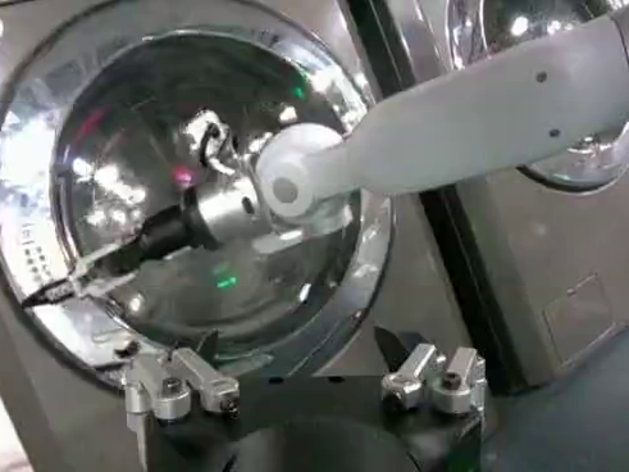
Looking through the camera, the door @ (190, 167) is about 0.574 m away.
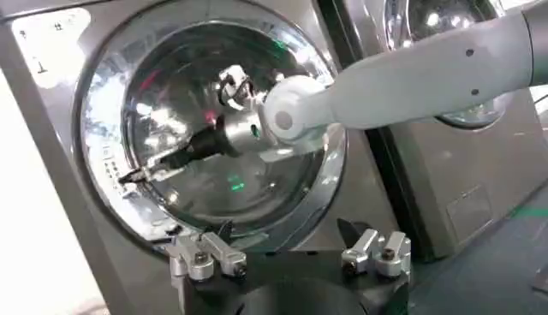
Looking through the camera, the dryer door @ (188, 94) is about 0.567 m away.
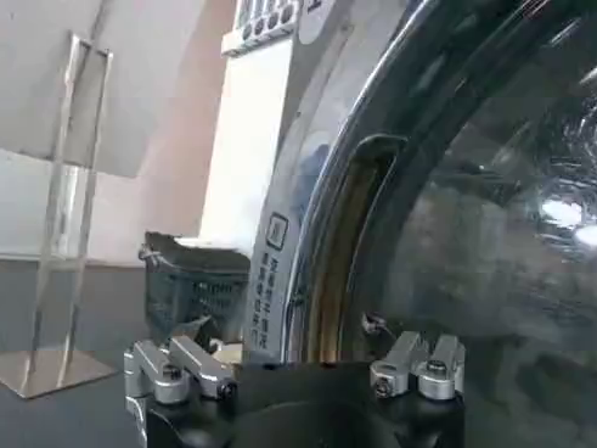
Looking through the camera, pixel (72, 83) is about 1.162 m away.
